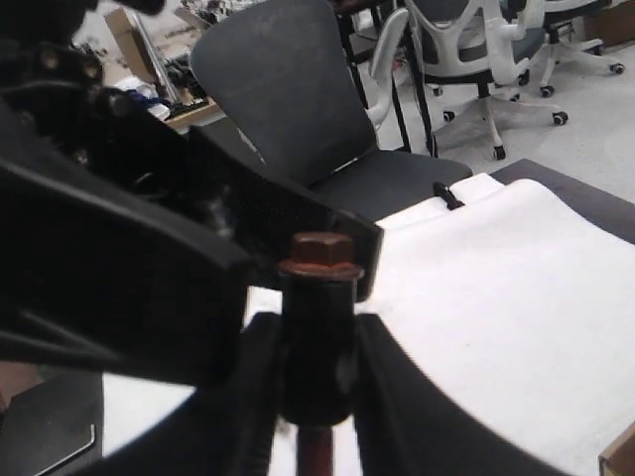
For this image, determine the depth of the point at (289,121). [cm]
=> 152.4 cm
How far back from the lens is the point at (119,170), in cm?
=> 15.9 cm
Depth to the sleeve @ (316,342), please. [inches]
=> 4.1 in
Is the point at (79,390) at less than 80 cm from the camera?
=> yes
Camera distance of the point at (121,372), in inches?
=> 3.1 in
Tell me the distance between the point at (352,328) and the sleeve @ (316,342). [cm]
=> 0.9 cm
